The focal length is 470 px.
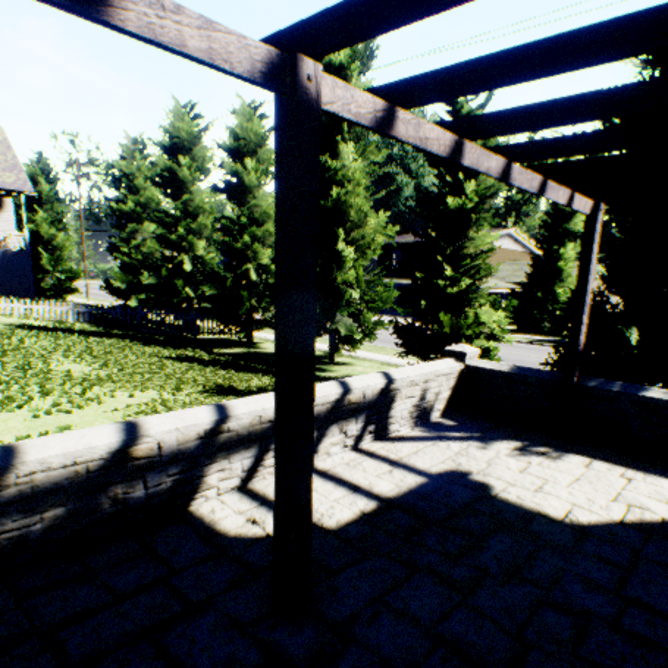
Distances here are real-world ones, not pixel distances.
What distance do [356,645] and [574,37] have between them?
3.28 metres

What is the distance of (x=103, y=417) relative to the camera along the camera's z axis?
7.53 m

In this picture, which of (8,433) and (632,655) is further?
(8,433)

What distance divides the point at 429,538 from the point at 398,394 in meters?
2.62

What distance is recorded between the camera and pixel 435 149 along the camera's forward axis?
3238 millimetres

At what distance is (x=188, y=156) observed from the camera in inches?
1016

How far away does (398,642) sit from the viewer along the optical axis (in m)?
2.53

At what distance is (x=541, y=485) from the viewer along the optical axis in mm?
4634

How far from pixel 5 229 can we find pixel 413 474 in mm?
34977

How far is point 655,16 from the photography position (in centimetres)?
200

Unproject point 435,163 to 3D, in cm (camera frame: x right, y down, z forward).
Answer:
(302, -492, 1417)

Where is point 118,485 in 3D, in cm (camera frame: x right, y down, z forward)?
(-165, 118, 362)

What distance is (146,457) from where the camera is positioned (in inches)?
148

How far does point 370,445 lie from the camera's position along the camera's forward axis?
18.6ft

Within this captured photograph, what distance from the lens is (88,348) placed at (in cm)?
1411

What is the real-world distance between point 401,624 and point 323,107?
2936mm

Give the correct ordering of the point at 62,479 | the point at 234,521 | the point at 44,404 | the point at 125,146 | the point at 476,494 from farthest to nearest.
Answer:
the point at 125,146 > the point at 44,404 > the point at 476,494 > the point at 234,521 > the point at 62,479

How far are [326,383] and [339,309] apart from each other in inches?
451

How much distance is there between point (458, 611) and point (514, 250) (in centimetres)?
5504

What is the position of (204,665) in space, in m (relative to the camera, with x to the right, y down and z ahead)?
(-0.68, 1.76, 2.38)

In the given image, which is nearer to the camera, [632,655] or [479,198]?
[632,655]

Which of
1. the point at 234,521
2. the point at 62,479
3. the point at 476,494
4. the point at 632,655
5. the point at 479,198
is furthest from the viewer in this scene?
the point at 479,198

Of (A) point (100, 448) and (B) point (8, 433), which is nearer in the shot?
(A) point (100, 448)
